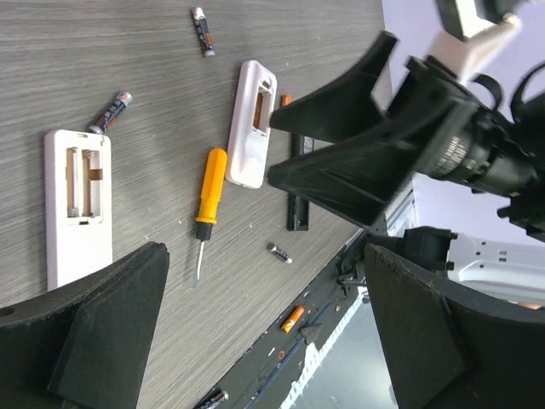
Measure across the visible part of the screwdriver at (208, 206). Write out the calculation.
True size ≈ 13.2 cm
Edges: (194, 286), (219, 149)
Size in pixels = √((219 - 194)² + (286 - 149)²) = 139 px
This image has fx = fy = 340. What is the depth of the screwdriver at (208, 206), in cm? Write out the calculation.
Depth = focal length · true size / size in pixels = 340 · 13.2 / 139 = 32.3 cm
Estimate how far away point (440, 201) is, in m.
0.81
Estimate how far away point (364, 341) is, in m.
0.63
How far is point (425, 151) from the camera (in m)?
0.19
